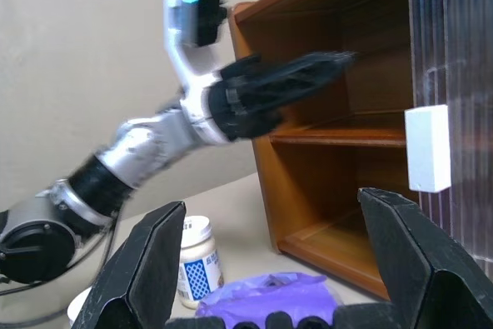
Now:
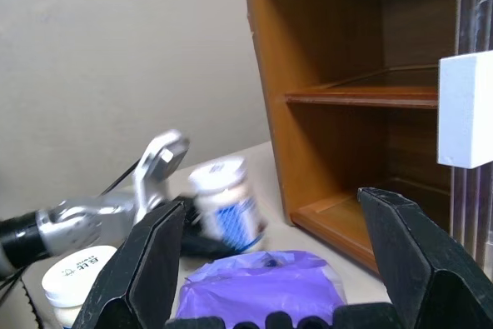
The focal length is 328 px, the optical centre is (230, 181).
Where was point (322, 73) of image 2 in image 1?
[300, 117]
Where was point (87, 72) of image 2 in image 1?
[64, 115]
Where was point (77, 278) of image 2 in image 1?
hidden
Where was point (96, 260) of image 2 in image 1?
hidden
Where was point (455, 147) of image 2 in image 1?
[421, 176]
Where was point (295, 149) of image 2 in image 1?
[280, 183]
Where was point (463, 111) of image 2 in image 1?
[425, 149]
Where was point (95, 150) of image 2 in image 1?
hidden
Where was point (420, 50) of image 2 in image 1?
[379, 98]
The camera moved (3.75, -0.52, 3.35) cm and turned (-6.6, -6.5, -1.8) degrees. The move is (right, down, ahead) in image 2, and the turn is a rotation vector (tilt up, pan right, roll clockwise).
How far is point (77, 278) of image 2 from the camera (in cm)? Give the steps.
Match in image 1: hidden, so can't triangulate
Depth ≈ 22.3 cm
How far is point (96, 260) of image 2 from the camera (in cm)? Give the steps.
Match in image 1: hidden, so can't triangulate
Depth ≈ 23.9 cm
